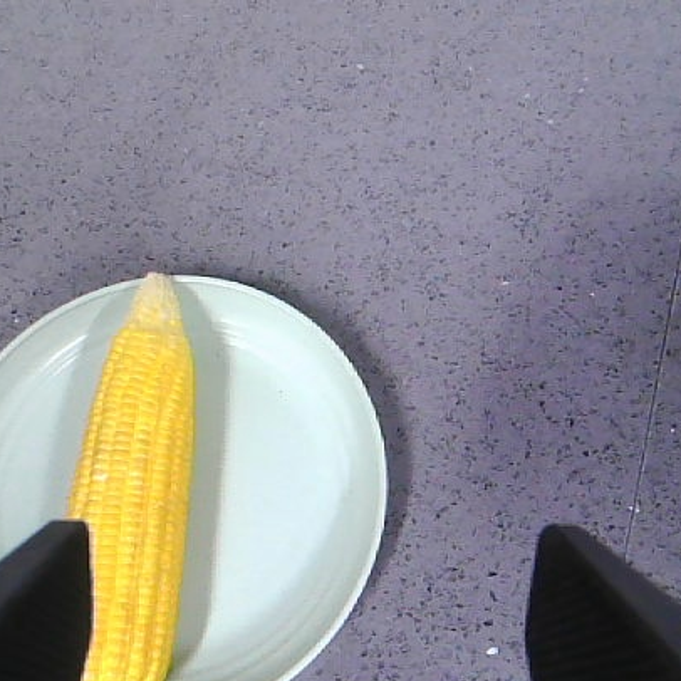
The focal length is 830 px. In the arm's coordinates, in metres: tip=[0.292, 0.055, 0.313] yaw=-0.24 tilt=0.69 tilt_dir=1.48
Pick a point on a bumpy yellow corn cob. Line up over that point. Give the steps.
Bumpy yellow corn cob: pixel (133, 478)
Going straight down, the gripper lands at: (367, 623)
Gap right in the picture ≈ -0.090 m
Gap up in the picture ≈ 0.052 m
Picture right, in the arm's axes = (cos(yaw), sin(yaw)) = (cos(-0.24), sin(-0.24)) = (0.971, -0.238)
Picture up, in the arm's axes = (-sin(yaw), cos(yaw)) = (0.238, 0.971)
Move = gap right · picture right + gap up · picture up = -0.090 · (0.971, -0.238) + 0.052 · (0.238, 0.971) = (-0.075, 0.072) m
New position = tip + move = (0.292, 0.055) + (-0.075, 0.072) = (0.217, 0.127) m
Length of the move = √((-0.075)² + 0.072²) = 0.104 m
Lined up to begin with (within 0.02 m)? 0.104 ≥ 0.02, so no
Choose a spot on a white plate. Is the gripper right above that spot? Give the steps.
White plate: pixel (289, 493)
Going straight down, the gripper lands at: (367, 623)
Gap right in the picture ≈ -0.034 m
Gap up in the picture ≈ 0.054 m
Picture right, in the arm's axes = (cos(yaw), sin(yaw)) = (cos(-0.24), sin(-0.24)) = (0.971, -0.238)
Picture up, in the arm's axes = (-sin(yaw), cos(yaw)) = (0.238, 0.971)
Move = gap right · picture right + gap up · picture up = -0.034 · (0.971, -0.238) + 0.054 · (0.238, 0.971) = (-0.020, 0.061) m
New position = tip + move = (0.292, 0.055) + (-0.020, 0.061) = (0.272, 0.116) m
Length of the move = √((-0.020)² + 0.061²) = 0.064 m
Lined up (within 0.02 m)? 0.064 ≥ 0.02, so no
